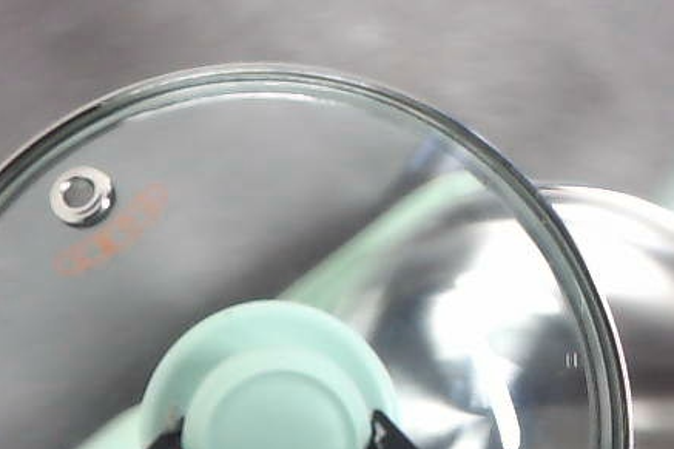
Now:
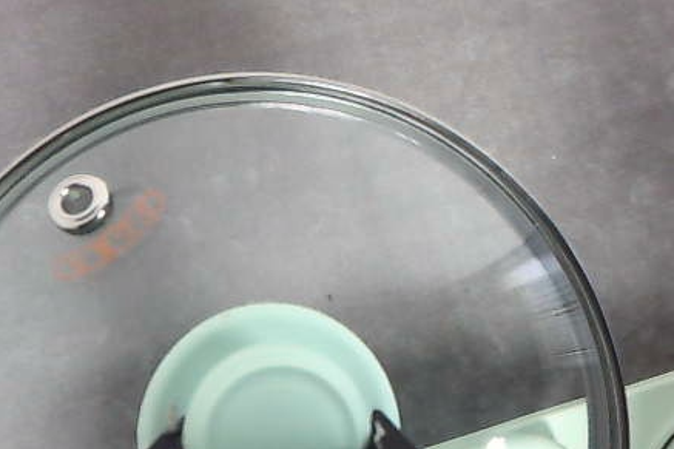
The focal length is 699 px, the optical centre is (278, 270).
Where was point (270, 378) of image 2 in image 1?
moved
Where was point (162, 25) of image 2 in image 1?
out of view
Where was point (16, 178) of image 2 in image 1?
moved
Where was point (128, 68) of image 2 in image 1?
out of view
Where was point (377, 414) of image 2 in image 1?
on the gripper
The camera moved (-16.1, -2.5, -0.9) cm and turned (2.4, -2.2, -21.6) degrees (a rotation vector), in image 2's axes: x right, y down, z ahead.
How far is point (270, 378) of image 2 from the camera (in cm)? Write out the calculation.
Same point in image 1: it moved, so can't triangulate
Depth ~ 10.7 cm
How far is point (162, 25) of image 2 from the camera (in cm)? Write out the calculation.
Same point in image 1: out of view, so can't triangulate
Depth ~ 40.5 cm
